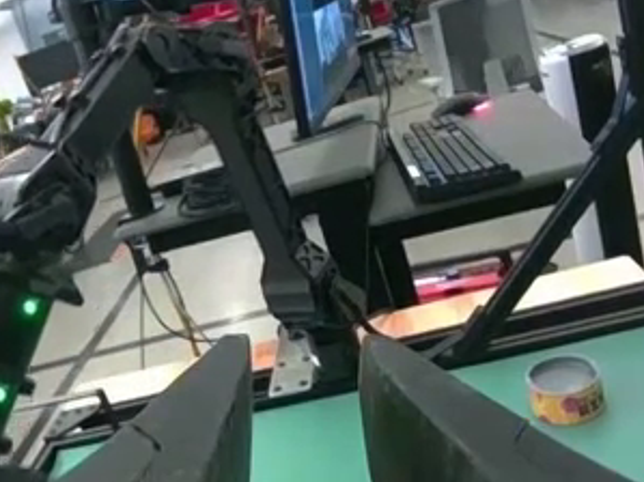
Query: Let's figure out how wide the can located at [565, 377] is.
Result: My estimate is 2.3 in.
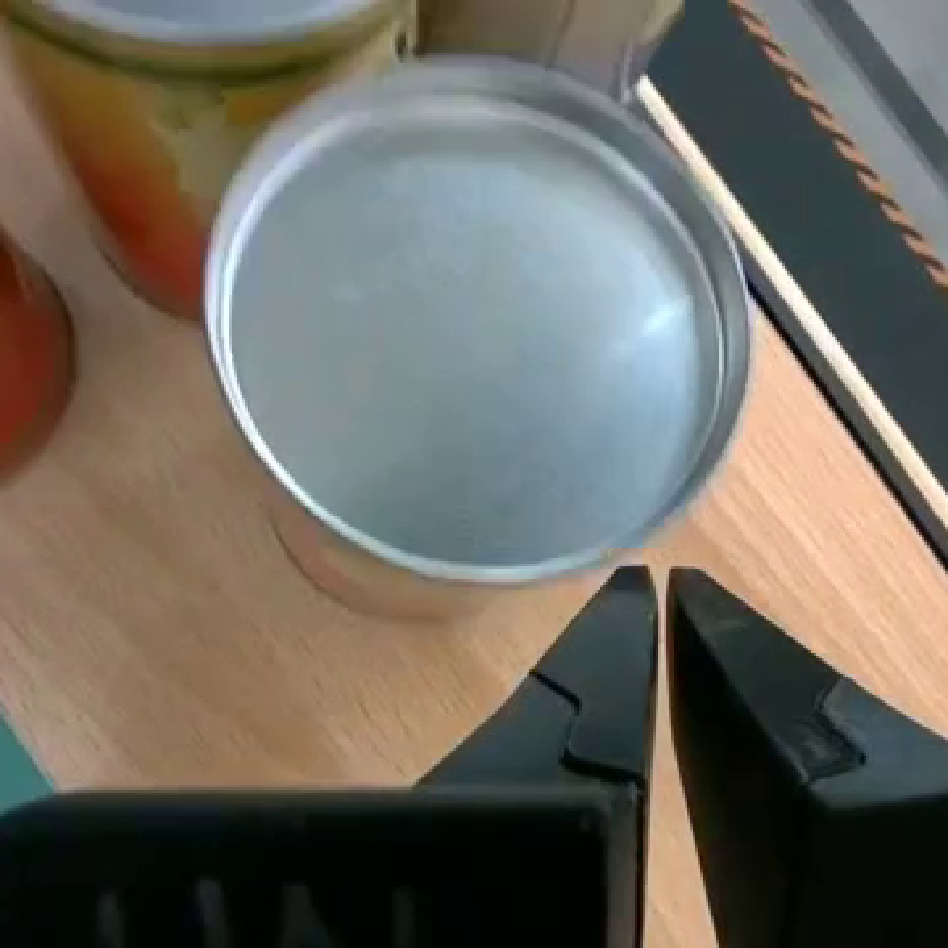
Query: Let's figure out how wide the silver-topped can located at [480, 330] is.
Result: My estimate is 2.6 in.
